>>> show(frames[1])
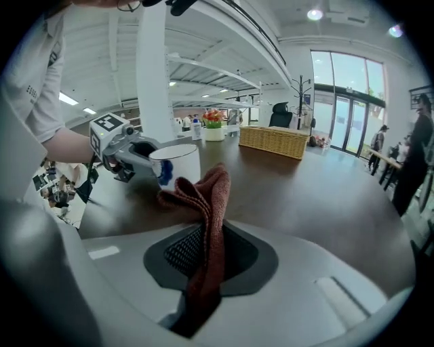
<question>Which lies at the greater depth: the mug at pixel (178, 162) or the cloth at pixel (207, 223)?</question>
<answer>mug</answer>
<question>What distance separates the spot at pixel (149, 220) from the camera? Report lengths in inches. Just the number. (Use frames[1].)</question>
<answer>5.6</answer>
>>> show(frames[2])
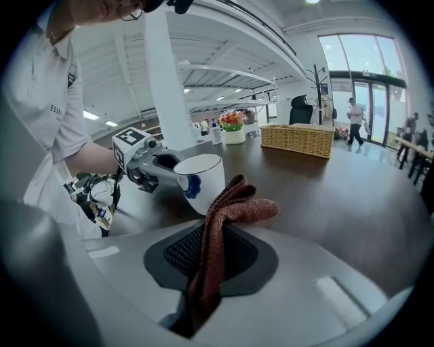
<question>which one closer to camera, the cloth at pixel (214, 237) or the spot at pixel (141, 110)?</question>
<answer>cloth at pixel (214, 237)</answer>
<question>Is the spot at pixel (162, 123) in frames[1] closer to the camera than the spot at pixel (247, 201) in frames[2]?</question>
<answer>no</answer>
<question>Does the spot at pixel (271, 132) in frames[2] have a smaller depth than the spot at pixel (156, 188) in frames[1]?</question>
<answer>no</answer>
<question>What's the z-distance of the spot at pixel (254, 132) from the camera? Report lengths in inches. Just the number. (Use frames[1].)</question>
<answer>17.0</answer>
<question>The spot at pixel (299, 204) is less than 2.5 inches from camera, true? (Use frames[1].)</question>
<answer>no</answer>
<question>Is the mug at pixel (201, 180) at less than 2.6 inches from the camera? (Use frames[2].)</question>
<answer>no</answer>
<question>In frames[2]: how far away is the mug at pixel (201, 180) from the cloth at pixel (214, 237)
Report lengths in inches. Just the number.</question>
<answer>2.9</answer>
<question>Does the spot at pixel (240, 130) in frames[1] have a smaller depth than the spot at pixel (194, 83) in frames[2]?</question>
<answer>yes</answer>
